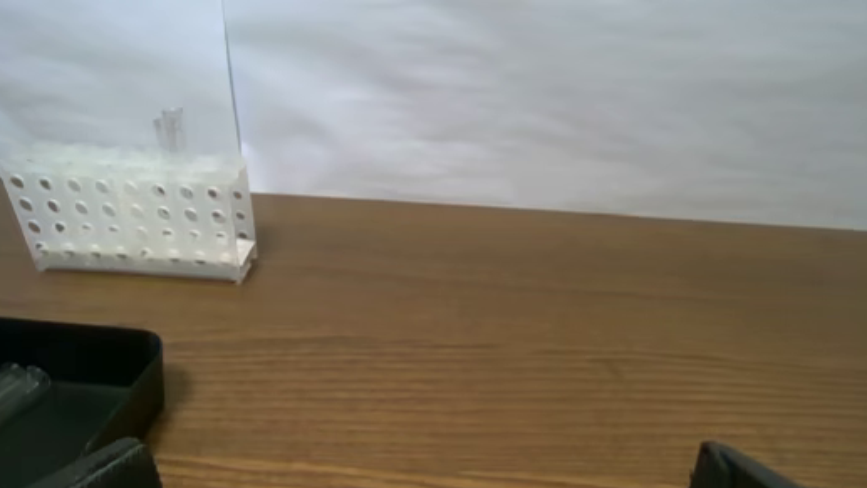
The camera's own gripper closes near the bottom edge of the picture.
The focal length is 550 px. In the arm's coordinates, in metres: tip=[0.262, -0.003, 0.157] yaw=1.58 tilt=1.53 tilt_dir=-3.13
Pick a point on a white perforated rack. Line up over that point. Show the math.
White perforated rack: at (124, 210)
Where the gripper would land: below the picture
Gap right in the picture: about -0.242 m
Gap up in the picture: about 0.341 m
Picture right, in the arm's axes = (cos(yaw), sin(yaw)) = (cos(1.58), sin(1.58)) = (-0.009, 1.000)
Picture up, in the arm's axes = (-sin(yaw), cos(yaw)) = (-1.000, -0.009)
Move = gap right * picture right + gap up * picture up = -0.242 * (-0.009, 1.000) + 0.341 * (-1.000, -0.009) = (-0.339, -0.245) m
New position = tip + move = (0.262, -0.003) + (-0.339, -0.245) = (-0.077, -0.248) m
Length of the move = sqrt((-0.339)^2 + (-0.245)^2) = 0.418 m
Lined up before moving (within 0.02 m)? 0.418 >= 0.02, so no
